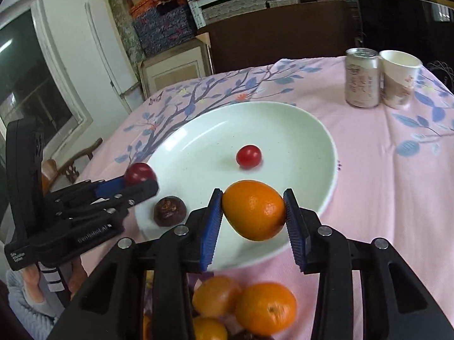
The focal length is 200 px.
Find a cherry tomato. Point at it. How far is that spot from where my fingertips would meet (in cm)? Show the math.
Where the fingertips would meet: at (255, 199), depth ≈ 12.9 cm
Cherry tomato: at (249, 155), depth ≈ 23.4 cm
Forward = object depth - fingertip depth = 23.4 - 12.9 = 10.5 cm
Right of the fingertips ≈ -0.6 cm
Down from the fingertips ≈ -2.4 cm
Distance = sqrt(forward^2 + right^2 + down^2) = sqrt(10.5^2 + (-0.6)^2 + (-2.4)^2) = 10.8 cm
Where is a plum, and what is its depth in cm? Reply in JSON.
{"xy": [139, 173], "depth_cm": 17.6}
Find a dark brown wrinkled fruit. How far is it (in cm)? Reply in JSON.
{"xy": [169, 210], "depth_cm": 19.3}
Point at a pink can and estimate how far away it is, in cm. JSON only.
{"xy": [361, 77], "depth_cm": 25.0}
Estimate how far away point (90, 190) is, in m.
0.151
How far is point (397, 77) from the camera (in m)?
0.219
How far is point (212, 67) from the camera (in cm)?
108.2
